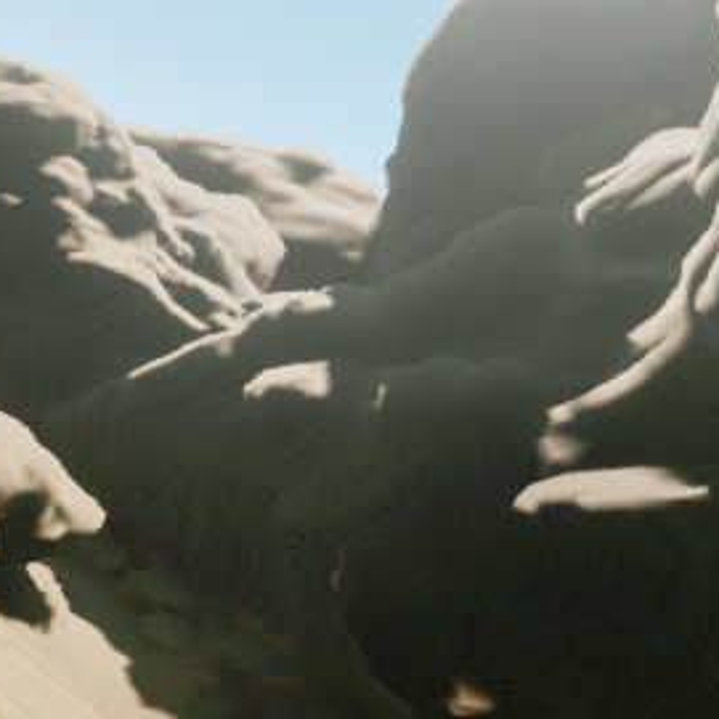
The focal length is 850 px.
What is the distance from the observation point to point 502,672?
24772 mm

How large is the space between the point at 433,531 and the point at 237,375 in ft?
65.9

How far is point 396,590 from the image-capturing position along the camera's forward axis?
1131 inches

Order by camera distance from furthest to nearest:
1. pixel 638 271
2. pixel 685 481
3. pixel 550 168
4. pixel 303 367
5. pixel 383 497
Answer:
1. pixel 550 168
2. pixel 303 367
3. pixel 638 271
4. pixel 383 497
5. pixel 685 481

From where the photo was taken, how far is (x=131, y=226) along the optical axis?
55882mm

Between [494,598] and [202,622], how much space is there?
59.7ft

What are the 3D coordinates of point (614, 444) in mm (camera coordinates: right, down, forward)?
(7283, 2400, 27164)

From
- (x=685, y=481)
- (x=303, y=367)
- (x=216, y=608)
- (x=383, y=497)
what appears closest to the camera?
(x=685, y=481)

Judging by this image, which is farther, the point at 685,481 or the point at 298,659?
the point at 298,659

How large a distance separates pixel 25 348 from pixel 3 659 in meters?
50.8

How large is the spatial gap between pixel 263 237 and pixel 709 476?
58138mm

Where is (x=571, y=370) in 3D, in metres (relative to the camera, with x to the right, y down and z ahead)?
(7.74, 0.26, 34.23)

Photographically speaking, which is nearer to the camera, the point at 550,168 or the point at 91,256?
the point at 91,256

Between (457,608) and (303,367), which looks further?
(303,367)

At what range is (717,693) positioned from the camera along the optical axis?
73.0 feet

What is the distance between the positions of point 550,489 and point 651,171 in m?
15.7

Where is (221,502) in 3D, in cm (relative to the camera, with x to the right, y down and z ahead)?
(-725, 717, 4315)

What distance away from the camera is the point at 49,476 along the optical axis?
32.5 meters

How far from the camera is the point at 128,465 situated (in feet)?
155

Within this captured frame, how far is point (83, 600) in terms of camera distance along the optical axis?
1552 inches

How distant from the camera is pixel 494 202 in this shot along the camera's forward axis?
65.3 metres

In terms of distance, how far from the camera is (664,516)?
22.7 metres

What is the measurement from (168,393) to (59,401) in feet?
40.6
